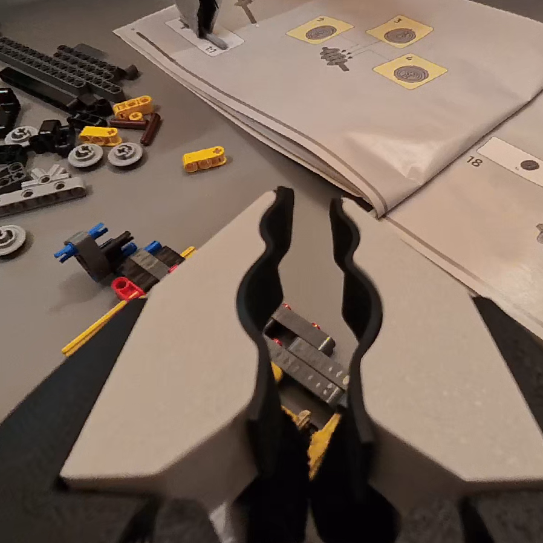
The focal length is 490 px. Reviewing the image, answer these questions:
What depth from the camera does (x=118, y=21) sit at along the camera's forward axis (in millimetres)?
373

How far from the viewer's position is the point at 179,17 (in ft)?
1.203

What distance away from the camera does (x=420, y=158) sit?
0.798ft

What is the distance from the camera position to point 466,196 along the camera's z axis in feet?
0.779

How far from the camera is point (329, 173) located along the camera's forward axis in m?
0.245

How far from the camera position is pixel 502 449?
0.065m

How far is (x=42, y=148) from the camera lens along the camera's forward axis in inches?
11.48
